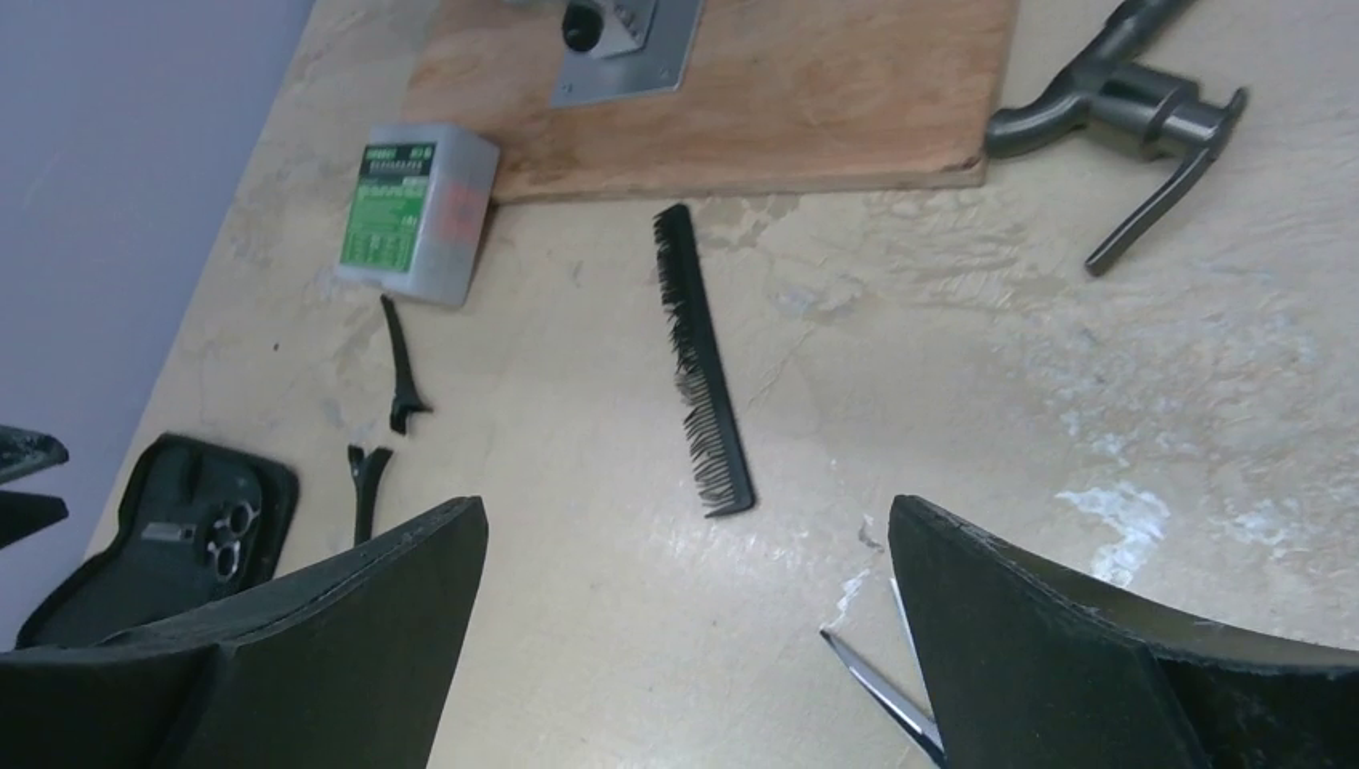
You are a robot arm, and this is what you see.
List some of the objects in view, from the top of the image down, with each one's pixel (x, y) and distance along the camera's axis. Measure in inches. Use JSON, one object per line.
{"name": "metal bracket", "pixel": [659, 64], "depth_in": 15.7}
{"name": "wooden board", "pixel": [774, 95], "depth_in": 14.0}
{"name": "dark grey metal clamp", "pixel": [1165, 114], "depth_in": 9.6}
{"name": "black plastic part", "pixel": [1012, 132], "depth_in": 11.1}
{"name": "black plastic part", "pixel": [1201, 132], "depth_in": 9.4}
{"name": "white plastic box", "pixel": [419, 205], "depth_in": 16.3}
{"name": "black plastic part", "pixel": [406, 401], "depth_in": 16.9}
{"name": "black plastic part", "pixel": [23, 452], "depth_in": 11.5}
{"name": "black plastic part", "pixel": [366, 471], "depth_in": 17.0}
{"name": "black comb", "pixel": [723, 481], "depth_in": 12.5}
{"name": "black plastic part", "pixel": [23, 515], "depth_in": 14.0}
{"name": "black plastic part", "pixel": [135, 582], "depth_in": 20.5}
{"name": "metal tweezers", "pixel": [911, 718], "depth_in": 9.9}

